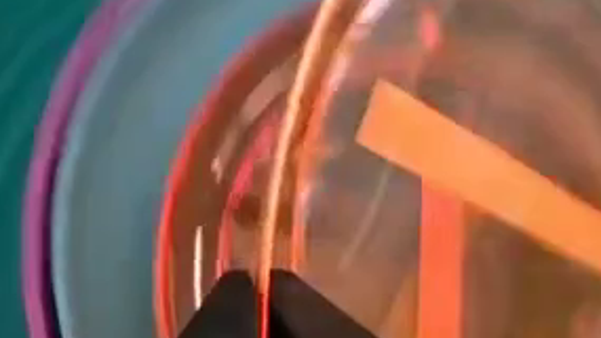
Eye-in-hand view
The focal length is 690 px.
**Question:** How far away from the viewer does the point at column 464, row 332 sit in inches?
**Answer:** The depth is 5.8 in.

**Question:** hey which is further back, the point at column 201, row 22 or the point at column 247, row 313
**Answer:** The more distant is the point at column 201, row 22.

**Question:** The point at column 528, row 277: more than 4.9 in from the lens or not? Yes or no?
**Answer:** yes

**Question:** farther from camera: the point at column 192, row 62 than the point at column 192, row 332? Yes or no?
**Answer:** yes

**Question:** Depth to the point at column 173, row 53, please. Use inches.
**Answer:** 6.7 in from the camera.

